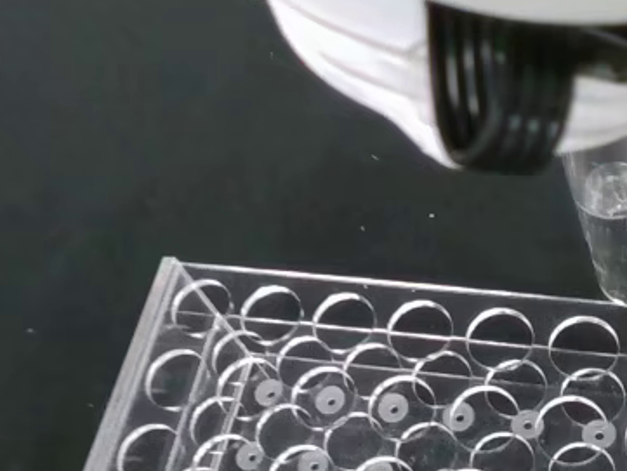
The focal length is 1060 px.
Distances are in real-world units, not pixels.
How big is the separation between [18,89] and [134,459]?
9.72 inches

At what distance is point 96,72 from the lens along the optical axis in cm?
51.0

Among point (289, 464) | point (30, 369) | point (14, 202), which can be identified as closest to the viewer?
point (289, 464)

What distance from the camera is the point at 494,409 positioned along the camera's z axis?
36.3cm

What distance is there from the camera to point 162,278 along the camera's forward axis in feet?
1.131

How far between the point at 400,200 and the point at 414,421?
96 mm

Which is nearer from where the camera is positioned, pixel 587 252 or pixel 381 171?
pixel 587 252

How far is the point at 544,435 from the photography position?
0.354 meters

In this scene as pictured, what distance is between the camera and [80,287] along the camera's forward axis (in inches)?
17.55

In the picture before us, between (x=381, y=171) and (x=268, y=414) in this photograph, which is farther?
(x=381, y=171)

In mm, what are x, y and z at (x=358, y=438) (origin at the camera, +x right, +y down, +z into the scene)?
(16, 72, 371)

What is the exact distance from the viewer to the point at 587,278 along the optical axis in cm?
38.2

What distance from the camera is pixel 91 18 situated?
1.740 feet

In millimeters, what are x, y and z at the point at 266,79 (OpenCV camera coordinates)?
(-21, -70, 477)

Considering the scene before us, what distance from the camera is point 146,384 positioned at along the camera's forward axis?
335 mm

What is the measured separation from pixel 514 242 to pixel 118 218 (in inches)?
6.71

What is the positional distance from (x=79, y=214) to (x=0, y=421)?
0.095 m
